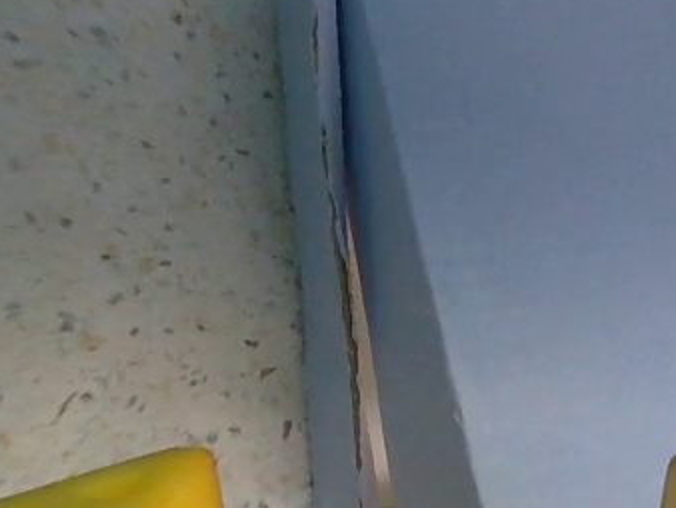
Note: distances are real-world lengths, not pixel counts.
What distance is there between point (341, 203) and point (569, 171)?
4.7 cm

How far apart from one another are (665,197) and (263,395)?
10.0 cm

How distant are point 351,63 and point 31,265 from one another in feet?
0.256

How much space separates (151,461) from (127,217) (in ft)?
0.308

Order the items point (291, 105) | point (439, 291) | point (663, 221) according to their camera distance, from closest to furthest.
point (439, 291), point (663, 221), point (291, 105)

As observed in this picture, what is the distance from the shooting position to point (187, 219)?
0.179 meters

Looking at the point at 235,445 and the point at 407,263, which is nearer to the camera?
the point at 407,263

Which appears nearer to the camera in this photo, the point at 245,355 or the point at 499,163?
the point at 499,163

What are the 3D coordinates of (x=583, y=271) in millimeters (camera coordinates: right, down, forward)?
(47, 3, 146)

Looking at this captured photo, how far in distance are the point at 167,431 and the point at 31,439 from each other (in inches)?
1.05

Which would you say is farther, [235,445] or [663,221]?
[235,445]

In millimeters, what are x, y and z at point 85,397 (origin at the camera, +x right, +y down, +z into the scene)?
(-52, 30, 172)

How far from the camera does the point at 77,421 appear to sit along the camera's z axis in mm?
172

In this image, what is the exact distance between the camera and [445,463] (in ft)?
0.444

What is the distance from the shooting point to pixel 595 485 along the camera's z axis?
13.2 cm

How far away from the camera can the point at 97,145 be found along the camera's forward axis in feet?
0.567

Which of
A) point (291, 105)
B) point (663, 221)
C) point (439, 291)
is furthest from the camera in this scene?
point (291, 105)

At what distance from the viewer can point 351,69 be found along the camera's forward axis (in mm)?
156

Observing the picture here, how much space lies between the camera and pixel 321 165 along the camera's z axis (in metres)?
0.166

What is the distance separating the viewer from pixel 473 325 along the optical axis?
0.444 feet

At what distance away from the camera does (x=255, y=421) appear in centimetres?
18.4

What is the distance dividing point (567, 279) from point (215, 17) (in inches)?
3.94

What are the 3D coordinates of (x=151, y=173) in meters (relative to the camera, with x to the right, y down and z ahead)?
(-0.041, -0.018, 0.177)
